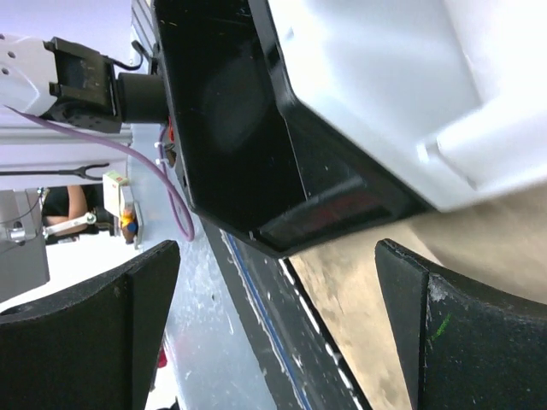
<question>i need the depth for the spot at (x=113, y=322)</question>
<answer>9.0 centimeters</answer>
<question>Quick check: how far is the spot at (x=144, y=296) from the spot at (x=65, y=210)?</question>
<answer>195.0 centimeters</answer>
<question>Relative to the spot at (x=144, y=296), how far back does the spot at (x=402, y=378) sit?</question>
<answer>6.7 centimeters</answer>
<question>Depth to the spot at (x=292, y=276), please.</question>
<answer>25.5 centimeters</answer>
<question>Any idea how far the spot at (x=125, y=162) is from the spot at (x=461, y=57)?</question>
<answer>100.8 centimeters</answer>
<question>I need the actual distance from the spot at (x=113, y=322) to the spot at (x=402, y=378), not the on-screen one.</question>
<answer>15.3 centimeters</answer>
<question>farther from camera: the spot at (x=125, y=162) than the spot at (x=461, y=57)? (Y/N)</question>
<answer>Y</answer>
